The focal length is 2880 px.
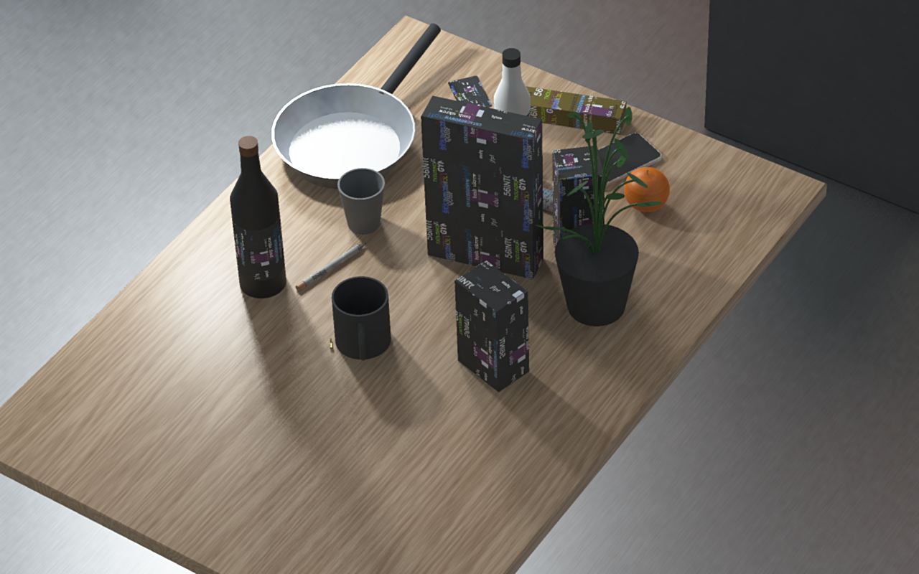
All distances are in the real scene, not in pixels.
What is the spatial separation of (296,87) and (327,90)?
1.429m

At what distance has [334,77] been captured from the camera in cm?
634.4

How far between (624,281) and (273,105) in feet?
6.450

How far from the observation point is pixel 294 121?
4.880m

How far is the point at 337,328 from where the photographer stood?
14.716 feet

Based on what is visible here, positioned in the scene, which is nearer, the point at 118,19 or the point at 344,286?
the point at 344,286

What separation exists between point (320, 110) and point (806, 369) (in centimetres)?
128.3

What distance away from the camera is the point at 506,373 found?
443.1 cm

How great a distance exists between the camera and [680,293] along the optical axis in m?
4.588

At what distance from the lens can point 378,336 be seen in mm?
4480

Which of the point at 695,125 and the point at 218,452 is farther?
the point at 695,125

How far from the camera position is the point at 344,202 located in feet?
15.299

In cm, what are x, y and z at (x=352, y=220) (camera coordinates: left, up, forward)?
(17.3, 10.8, 468.5)

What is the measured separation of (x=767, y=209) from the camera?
472.1 cm

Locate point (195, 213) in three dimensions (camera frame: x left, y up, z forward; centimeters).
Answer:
(55.4, 15.4, 604.3)

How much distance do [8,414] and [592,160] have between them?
981mm

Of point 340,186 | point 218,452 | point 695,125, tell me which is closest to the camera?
point 218,452
